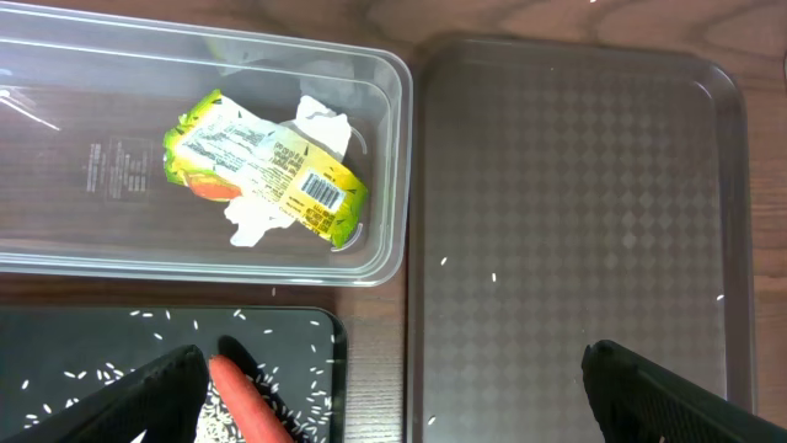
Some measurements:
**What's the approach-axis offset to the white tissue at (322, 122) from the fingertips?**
The approach depth from the fingertips to the white tissue at (322, 122) is about 21.8 cm.

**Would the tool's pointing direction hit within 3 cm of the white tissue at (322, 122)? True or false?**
false

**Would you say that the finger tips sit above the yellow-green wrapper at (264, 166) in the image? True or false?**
False.

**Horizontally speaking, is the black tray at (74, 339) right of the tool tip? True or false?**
false

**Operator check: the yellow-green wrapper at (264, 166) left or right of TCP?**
To reach the yellow-green wrapper at (264, 166), the hand has to go left.

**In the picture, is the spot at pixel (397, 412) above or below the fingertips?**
The spot at pixel (397, 412) appears below the fingertips in the picture.

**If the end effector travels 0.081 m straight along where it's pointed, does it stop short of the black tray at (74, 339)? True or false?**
true

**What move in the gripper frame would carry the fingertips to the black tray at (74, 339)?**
The hand-frame displacement from the fingertips to the black tray at (74, 339) is 22.8 cm left, 12.6 cm down and 14.4 cm forward.

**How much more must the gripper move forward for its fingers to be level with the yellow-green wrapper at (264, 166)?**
The yellow-green wrapper at (264, 166) lies ahead of the gripper tips, along the gripper axis, by 18.1 cm.

